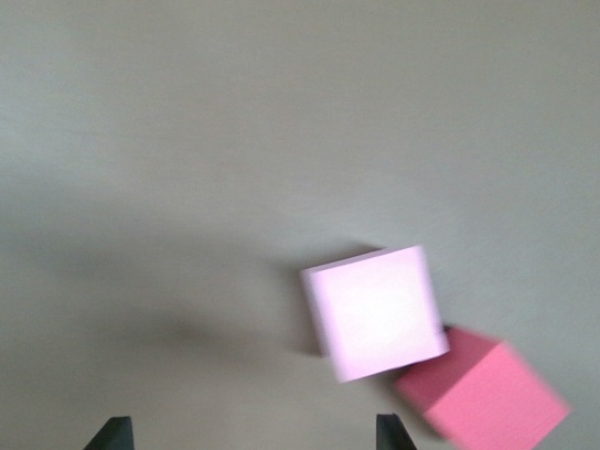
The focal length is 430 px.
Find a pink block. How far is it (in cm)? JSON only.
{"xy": [481, 396], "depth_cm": 23.9}
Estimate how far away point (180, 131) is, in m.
0.28
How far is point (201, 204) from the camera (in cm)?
28.1
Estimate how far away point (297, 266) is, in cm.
28.6
